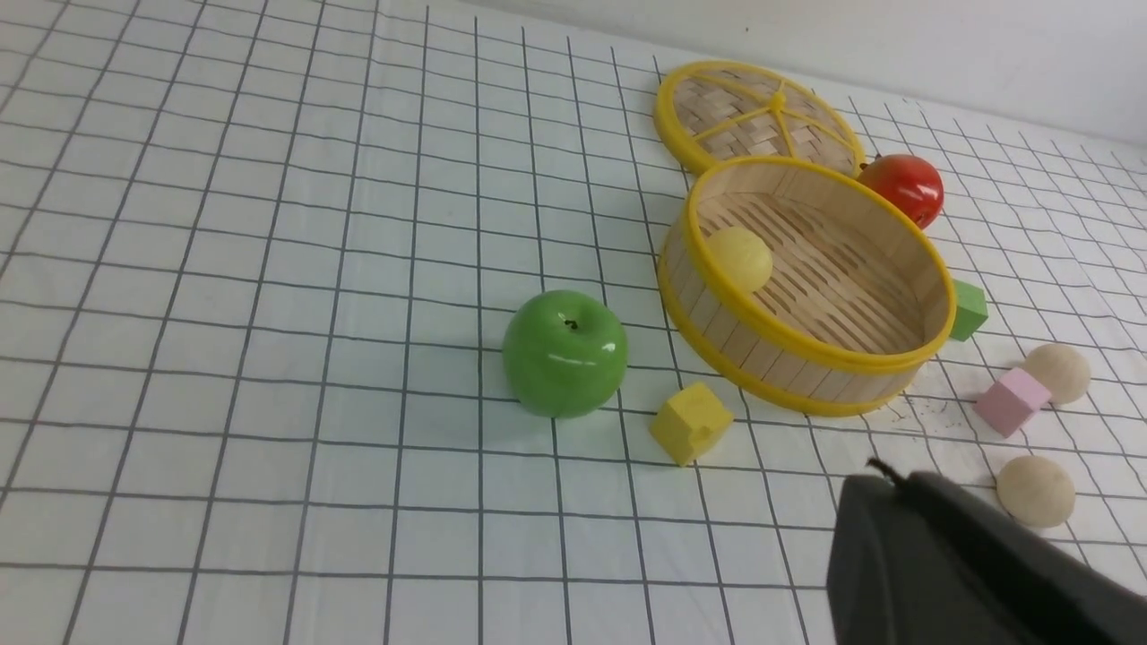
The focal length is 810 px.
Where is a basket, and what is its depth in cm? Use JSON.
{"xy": [806, 354], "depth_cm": 54.6}
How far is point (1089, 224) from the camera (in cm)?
90.0
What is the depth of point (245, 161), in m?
0.605
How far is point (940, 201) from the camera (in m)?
0.718
